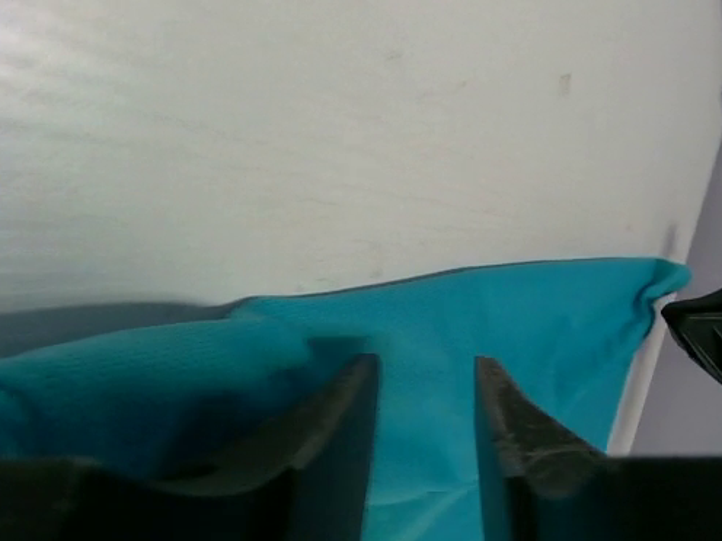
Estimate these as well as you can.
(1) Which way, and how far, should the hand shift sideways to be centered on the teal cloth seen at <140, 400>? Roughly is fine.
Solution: Around 49 millimetres to the left.
